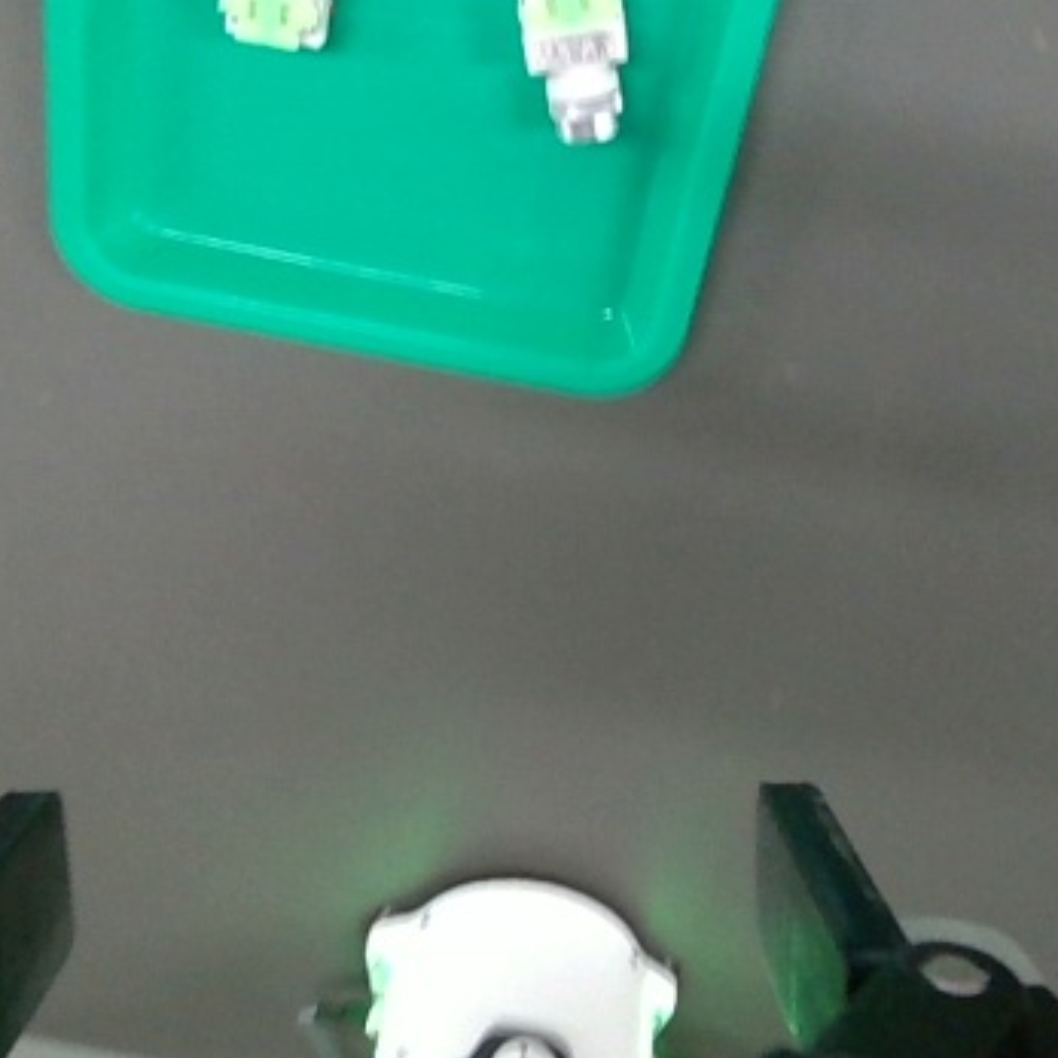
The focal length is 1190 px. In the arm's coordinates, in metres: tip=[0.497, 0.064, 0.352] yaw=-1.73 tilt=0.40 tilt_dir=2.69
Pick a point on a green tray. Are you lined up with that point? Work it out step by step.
Green tray: pixel (376, 193)
Where the gripper would land: (568, 171)
Gap right in the image ≈ -0.081 m
Gap up in the image ≈ -0.010 m
Image right, in the arm's axes = (cos(yaw), sin(yaw)) = (cos(-1.73), sin(-1.73)) = (-0.159, -0.987)
Image up, in the arm's axes = (-sin(yaw), cos(yaw)) = (0.987, -0.159)
Move = gap right × image right + gap up × image up = -0.081 × (-0.159, -0.987) + (-0.010) × (0.987, -0.159) = (0.003, 0.082) m
New position = tip + move = (0.497, 0.064) + (0.003, 0.082) = (0.500, 0.146) m
Length of the move = √(0.003² + 0.082²) = 0.082 m
Lined up (within 0.02 m)? 0.082 ≥ 0.02, so no
